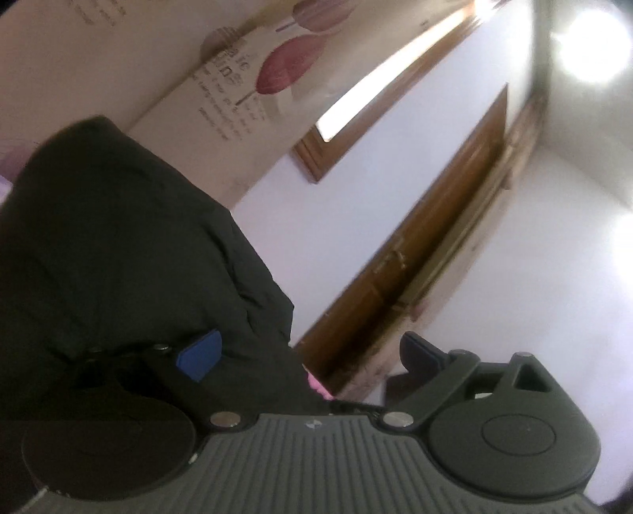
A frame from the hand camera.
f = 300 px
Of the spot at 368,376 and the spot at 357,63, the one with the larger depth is the spot at 368,376.
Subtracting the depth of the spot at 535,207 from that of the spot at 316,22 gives -1.389 metres.
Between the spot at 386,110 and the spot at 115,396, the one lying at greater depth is the spot at 386,110.
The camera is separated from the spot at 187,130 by 0.347 metres.
